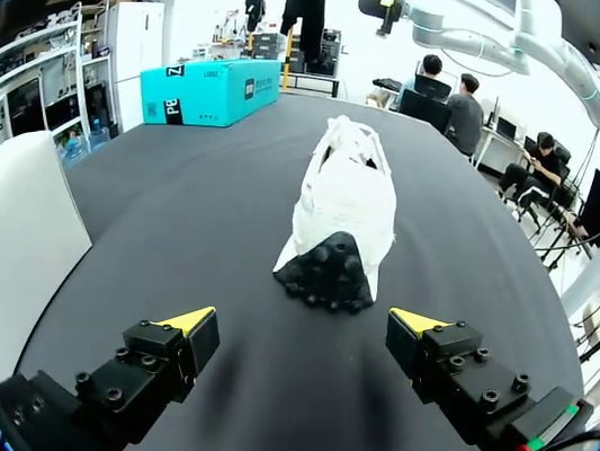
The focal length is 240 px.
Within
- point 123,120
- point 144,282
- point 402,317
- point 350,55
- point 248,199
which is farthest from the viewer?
point 350,55

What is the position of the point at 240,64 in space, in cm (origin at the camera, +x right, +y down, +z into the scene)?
(-14.1, -37.3, 45.0)

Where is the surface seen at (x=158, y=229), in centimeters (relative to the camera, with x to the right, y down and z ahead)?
(-15.9, 0.5, 23.3)

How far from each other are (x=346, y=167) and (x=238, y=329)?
0.14 meters

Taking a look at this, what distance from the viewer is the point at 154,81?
44.0cm

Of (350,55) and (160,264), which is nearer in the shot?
(160,264)

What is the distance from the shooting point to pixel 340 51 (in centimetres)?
221.8

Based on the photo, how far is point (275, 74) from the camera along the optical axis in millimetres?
684

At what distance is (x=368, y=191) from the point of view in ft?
0.44

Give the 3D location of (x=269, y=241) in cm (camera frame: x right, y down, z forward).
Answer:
(-3.1, 1.7, 24.1)

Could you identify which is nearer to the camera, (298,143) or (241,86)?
(298,143)

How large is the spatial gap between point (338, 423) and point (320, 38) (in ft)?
8.27

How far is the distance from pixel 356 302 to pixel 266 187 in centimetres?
20.1

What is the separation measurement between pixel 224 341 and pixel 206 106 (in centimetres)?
50.7

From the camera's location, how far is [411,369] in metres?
0.07

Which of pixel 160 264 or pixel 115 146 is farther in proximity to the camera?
pixel 115 146

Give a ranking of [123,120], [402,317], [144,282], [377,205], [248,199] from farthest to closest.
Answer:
[123,120] → [248,199] → [144,282] → [377,205] → [402,317]

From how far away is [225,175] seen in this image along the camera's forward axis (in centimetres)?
33.3

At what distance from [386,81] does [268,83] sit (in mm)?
2341

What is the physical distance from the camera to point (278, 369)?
0.476 feet

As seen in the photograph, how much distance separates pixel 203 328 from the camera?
0.09 meters

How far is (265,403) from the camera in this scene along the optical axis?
0.12 metres

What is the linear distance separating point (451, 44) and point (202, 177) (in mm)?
828
